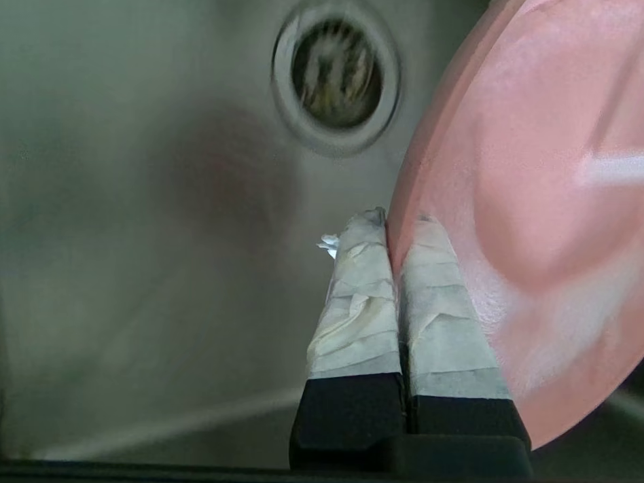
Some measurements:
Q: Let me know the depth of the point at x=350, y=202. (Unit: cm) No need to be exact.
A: 39 cm.
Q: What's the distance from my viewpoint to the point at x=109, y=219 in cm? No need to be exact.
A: 29 cm.
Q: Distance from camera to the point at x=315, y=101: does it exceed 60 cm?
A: No.
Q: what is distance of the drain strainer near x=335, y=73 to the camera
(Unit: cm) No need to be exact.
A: 36 cm.
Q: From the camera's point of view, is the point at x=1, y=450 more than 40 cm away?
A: No.
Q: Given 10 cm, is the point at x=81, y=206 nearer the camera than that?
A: No.
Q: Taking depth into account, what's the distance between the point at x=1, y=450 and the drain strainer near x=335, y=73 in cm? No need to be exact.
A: 35 cm.
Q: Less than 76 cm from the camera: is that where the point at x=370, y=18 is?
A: Yes.
